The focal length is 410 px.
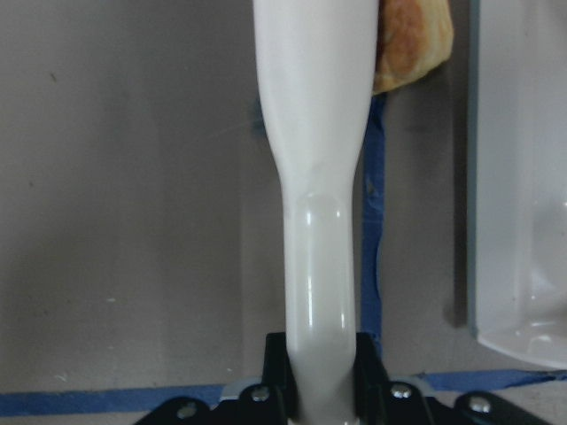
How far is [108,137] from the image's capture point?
6.74 inches

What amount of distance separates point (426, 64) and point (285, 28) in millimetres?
70

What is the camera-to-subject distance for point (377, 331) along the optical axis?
188 mm

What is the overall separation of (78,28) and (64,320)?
121 mm

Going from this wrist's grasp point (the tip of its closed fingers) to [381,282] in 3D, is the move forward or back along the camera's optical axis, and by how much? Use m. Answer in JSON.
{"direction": "forward", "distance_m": 0.028}

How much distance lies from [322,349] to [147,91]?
0.410 ft

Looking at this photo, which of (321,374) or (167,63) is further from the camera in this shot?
(167,63)

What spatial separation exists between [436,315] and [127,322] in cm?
13.9

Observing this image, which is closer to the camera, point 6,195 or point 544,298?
point 6,195

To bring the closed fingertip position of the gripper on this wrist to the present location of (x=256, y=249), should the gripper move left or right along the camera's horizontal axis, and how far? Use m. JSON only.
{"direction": "left", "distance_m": 0.025}

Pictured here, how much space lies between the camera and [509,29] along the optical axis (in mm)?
193

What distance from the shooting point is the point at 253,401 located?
0.360 ft

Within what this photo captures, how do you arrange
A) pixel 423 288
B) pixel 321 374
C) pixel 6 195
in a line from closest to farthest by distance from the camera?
pixel 321 374, pixel 6 195, pixel 423 288

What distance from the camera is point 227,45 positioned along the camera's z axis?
0.579 feet

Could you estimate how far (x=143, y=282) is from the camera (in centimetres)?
17.4

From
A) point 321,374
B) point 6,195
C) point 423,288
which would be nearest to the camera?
point 321,374

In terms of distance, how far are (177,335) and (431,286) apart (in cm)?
11.7

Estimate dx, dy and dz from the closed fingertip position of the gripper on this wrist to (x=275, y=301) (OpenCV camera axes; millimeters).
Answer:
(-17, -19, 22)

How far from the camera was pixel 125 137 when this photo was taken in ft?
0.564

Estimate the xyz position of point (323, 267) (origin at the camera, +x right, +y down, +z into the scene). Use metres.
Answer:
(0.012, 0.017, 0.130)

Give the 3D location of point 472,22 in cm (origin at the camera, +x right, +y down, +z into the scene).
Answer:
(8.7, -8.9, 19.1)

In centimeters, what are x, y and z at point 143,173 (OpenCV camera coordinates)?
(-6.0, -1.7, 17.3)

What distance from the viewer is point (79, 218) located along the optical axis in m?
0.170

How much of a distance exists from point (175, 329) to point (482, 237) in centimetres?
14.7

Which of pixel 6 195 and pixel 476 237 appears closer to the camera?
pixel 6 195

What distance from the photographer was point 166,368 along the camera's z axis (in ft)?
0.578

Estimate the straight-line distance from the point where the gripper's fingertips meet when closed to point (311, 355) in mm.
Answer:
35
